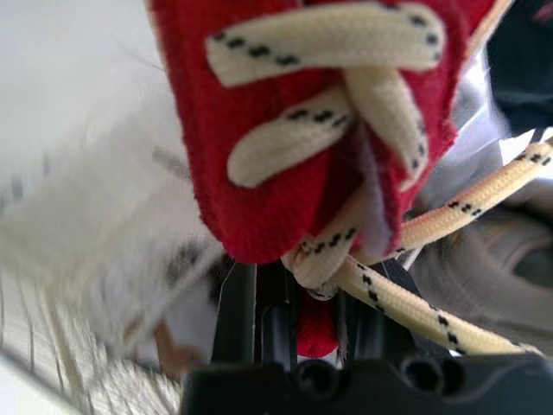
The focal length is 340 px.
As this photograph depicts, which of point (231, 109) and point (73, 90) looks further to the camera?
point (73, 90)

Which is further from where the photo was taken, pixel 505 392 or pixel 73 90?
pixel 73 90

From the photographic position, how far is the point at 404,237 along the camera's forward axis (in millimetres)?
62

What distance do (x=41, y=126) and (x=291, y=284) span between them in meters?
0.22

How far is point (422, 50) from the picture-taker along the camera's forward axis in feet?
0.15

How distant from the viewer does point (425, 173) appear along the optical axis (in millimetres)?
60

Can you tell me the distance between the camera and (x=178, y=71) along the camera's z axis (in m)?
0.06

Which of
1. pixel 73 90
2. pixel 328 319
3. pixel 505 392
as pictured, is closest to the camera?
pixel 505 392

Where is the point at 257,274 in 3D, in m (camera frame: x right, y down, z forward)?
(-0.004, 0.014, 0.071)

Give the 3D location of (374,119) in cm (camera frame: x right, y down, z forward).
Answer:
(1.5, -1.3, 5.2)

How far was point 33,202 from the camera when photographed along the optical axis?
0.22 m

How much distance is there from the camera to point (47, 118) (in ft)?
0.71

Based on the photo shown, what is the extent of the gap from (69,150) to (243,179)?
218 millimetres

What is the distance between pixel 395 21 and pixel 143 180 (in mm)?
247

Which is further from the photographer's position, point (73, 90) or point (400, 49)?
point (73, 90)

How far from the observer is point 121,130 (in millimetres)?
243

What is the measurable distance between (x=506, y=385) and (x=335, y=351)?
0.138ft

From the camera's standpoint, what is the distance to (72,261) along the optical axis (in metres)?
0.24

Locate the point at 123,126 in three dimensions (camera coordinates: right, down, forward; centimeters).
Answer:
(-11.0, -5.8, 24.3)

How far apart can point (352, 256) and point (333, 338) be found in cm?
2.5

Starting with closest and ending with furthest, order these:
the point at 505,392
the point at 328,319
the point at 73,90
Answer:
the point at 505,392 < the point at 328,319 < the point at 73,90

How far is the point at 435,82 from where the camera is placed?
52 millimetres

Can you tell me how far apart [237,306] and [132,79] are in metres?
0.23
